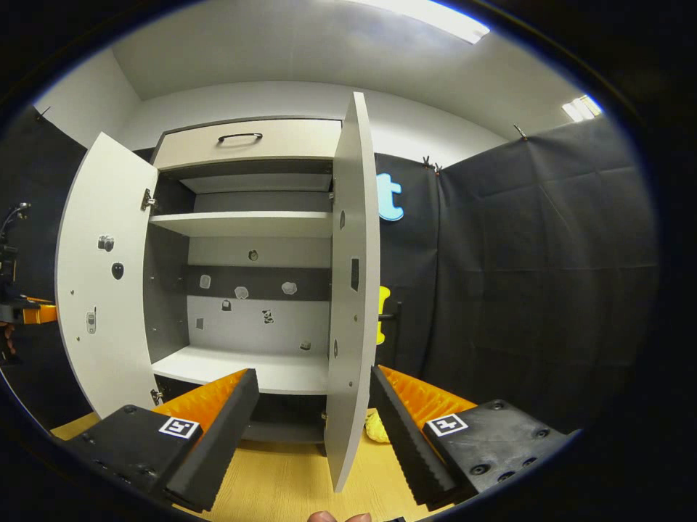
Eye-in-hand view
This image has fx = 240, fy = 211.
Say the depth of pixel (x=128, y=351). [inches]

12.0 in

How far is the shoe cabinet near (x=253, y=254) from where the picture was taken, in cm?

75.3 cm

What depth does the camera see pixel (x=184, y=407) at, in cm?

6.9 cm

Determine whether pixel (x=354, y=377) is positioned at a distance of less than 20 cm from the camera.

no

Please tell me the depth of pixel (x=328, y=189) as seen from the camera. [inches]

29.8 in

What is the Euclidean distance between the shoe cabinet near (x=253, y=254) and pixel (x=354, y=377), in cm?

63.8 cm

